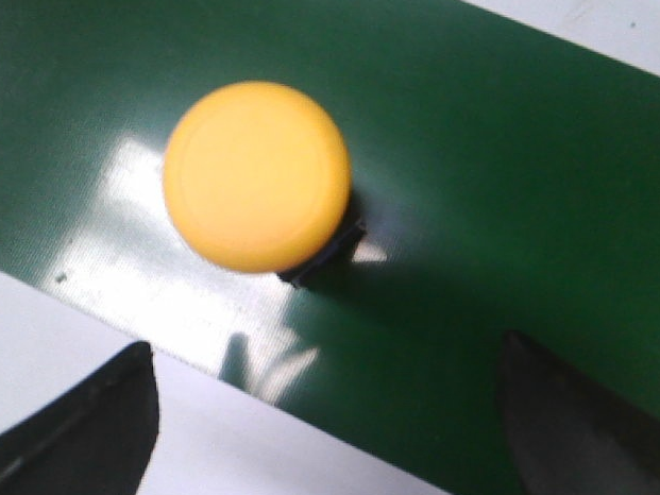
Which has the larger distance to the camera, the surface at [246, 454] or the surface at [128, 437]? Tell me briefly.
Probably the surface at [246, 454].
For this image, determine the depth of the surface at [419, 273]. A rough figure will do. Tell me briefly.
7 inches or so.
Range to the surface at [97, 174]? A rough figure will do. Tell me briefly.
Roughly 7 inches.
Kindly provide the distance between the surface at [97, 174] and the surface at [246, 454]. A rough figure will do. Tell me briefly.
Around 5 inches, point to point.
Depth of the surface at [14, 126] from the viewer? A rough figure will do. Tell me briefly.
Roughly 7 inches.
